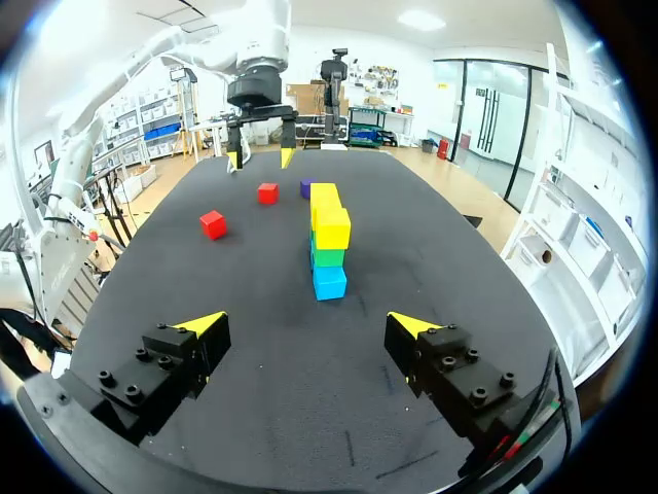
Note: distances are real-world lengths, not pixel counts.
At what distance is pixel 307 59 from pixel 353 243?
4.383 m

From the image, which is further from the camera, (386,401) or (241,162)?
(241,162)

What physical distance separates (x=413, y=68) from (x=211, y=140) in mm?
4583

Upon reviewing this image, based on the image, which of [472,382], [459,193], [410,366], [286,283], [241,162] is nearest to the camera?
[472,382]

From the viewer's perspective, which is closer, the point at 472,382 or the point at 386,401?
the point at 472,382

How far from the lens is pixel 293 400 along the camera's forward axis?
0.144 m

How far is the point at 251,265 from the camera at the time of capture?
273mm

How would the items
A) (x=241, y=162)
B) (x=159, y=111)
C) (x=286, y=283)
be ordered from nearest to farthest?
(x=286, y=283)
(x=241, y=162)
(x=159, y=111)

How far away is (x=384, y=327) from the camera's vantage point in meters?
0.204

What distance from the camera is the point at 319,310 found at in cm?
22.2

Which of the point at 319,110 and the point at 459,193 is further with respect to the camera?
the point at 319,110

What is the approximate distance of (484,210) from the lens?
2154 mm

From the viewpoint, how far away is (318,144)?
3.673 meters

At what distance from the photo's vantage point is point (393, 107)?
12.832 ft

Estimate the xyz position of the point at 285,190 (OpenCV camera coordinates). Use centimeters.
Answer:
(-6.2, -10.2, 44.4)

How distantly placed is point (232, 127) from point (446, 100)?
5193 millimetres

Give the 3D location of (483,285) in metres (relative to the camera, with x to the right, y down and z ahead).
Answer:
(0.247, 0.067, 0.242)

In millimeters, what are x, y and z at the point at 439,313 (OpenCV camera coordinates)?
(146, 86, 213)

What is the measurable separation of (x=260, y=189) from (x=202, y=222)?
130mm

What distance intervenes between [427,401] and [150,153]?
538.5 cm

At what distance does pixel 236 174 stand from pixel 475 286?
57.0 centimetres

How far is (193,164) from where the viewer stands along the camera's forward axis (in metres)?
3.072

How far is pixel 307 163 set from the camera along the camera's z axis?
1.943ft
